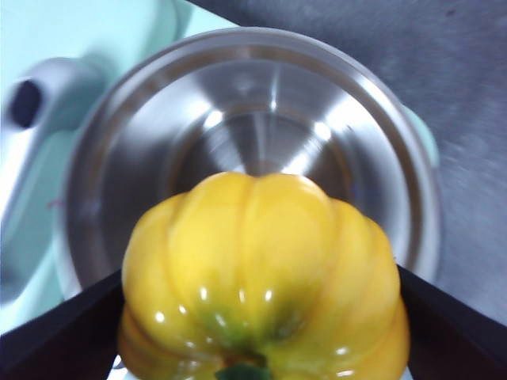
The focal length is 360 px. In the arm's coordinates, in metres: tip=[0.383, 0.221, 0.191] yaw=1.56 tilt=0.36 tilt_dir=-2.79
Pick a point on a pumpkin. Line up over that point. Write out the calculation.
Pumpkin: pixel (261, 277)
Going straight down, the gripper lands at: (262, 274)
Offset right in the picture ≈ 0.005 m
Offset up in the picture ≈ 0.012 m
Picture right, in the arm's axes = (cos(yaw), sin(yaw)) = (cos(1.56), sin(1.56)) = (0.011, 1.000)
Picture up, in the arm's axes = (-sin(yaw), cos(yaw)) = (-1.000, 0.011)
Move = offset right * picture right + offset up * picture up = 0.005 * (0.011, 1.000) + 0.012 * (-1.000, 0.011) = (-0.012, 0.005) m
Target = tip + move = (0.383, 0.221) + (-0.012, 0.005) = (0.371, 0.226) m
Distance to move = sqrt((-0.012)^2 + 0.005^2) = 0.013 m
Already lined up (within 0.02 m)? 0.013 < 0.02, so yes
